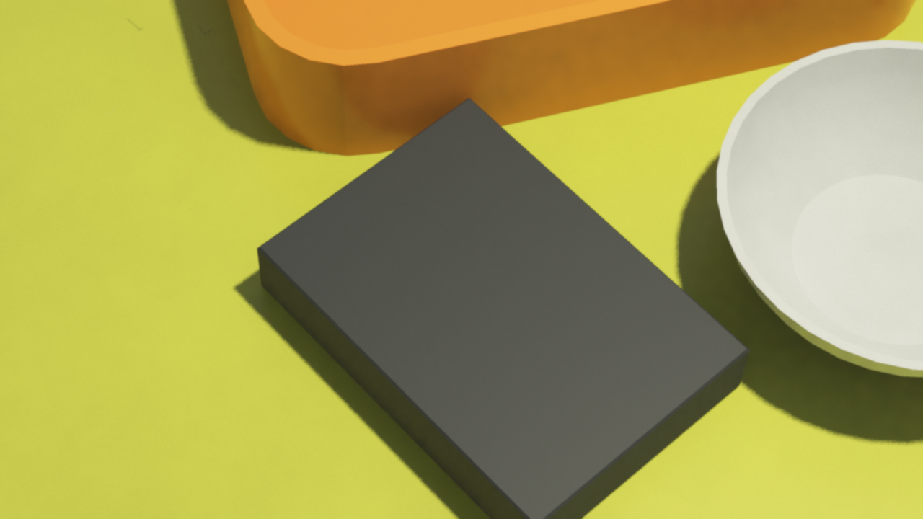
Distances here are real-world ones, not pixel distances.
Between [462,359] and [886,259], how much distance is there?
0.484ft

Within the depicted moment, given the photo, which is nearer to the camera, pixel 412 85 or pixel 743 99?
pixel 412 85

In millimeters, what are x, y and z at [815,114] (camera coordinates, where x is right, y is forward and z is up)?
(116, 641, 48)

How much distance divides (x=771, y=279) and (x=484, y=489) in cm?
11.8

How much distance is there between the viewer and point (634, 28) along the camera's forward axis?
637mm

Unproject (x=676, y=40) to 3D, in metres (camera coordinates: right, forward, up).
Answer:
(0.071, 0.650, 0.073)

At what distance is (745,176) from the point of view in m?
0.62

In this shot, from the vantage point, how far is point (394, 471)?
0.59m

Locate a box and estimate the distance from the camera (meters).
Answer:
[501, 320], 0.594 meters

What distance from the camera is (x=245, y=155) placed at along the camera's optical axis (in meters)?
0.65

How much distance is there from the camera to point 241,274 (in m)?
0.63

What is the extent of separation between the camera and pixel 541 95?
25.74 inches

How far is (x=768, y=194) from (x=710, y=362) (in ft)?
0.24

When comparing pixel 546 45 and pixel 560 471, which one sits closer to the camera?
pixel 560 471

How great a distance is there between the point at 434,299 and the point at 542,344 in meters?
0.04

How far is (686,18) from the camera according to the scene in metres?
0.64

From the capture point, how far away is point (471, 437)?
0.57 m

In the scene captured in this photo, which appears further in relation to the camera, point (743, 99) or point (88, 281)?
point (743, 99)
